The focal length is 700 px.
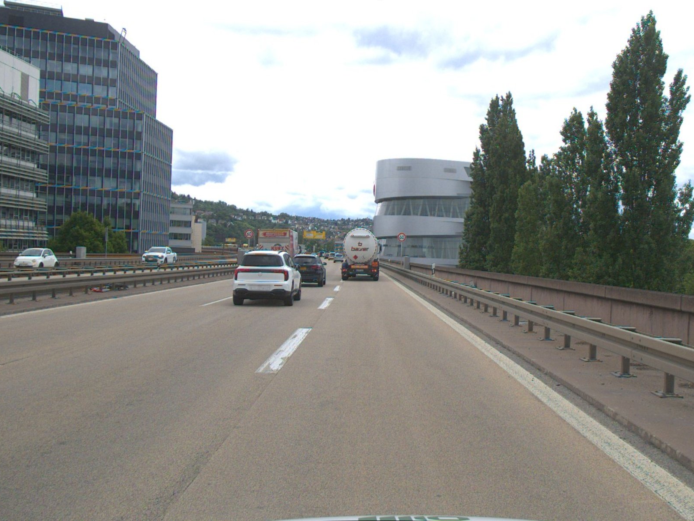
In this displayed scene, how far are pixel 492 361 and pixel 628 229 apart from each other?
31719 millimetres

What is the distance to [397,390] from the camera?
8.24m

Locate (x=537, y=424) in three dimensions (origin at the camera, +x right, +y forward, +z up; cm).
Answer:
(180, 655, -148)

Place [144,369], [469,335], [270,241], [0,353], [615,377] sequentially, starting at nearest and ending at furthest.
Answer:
1. [615,377]
2. [144,369]
3. [0,353]
4. [469,335]
5. [270,241]

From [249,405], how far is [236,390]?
0.91 m

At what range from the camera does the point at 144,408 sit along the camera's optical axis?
7091mm

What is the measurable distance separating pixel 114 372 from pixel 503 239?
63.9 metres

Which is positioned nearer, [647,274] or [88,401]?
[88,401]

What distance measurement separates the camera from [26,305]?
20660 mm

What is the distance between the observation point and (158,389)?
822 centimetres

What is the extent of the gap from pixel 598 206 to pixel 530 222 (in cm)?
2047

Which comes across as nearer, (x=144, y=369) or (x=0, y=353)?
(x=144, y=369)

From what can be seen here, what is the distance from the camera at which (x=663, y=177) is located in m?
39.1

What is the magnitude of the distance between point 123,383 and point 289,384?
1979 mm

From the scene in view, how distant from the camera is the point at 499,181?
71.2 m

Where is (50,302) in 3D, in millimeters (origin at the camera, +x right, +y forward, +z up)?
(-8896, 21425, -1207)

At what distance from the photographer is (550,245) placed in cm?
5130

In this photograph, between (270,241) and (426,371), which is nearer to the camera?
(426,371)

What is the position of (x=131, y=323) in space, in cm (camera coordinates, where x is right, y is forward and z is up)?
(-482, 1590, -135)

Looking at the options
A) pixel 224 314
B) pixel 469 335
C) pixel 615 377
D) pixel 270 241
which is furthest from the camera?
pixel 270 241

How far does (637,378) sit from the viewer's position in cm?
868

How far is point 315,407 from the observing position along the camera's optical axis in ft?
23.8

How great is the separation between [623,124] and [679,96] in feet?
11.0
